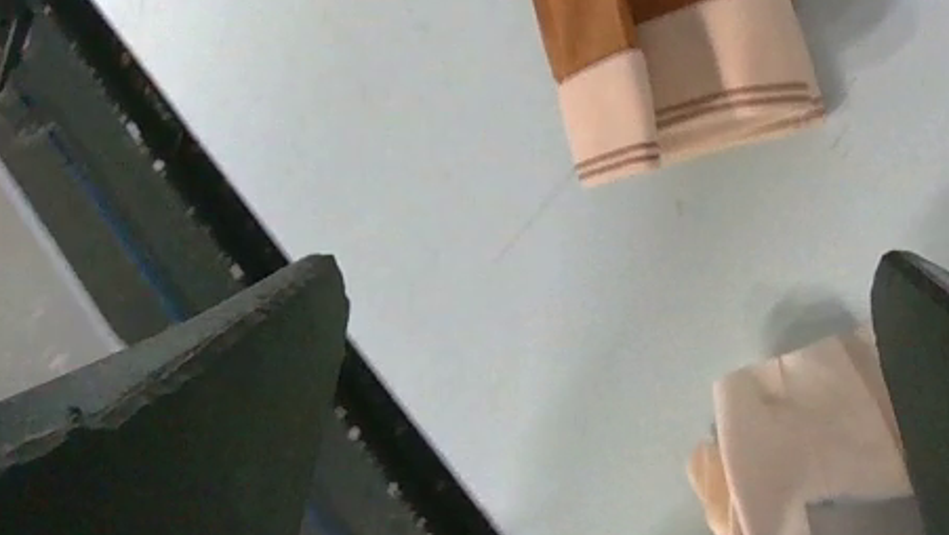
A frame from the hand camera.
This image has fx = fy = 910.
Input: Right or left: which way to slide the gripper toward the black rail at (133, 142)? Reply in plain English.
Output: To reach the black rail at (133, 142), the hand has to go left.
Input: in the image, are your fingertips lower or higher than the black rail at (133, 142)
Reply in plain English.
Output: In the image, the fingertips appear lower than the black rail at (133, 142).
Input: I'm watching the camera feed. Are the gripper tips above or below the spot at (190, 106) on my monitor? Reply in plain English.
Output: In the shot, the gripper tips are below the spot at (190, 106).
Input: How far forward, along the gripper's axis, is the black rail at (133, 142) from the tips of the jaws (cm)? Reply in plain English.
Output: Looking down the gripper's axis, the fingertips are behind the black rail at (133, 142) by 24 cm.
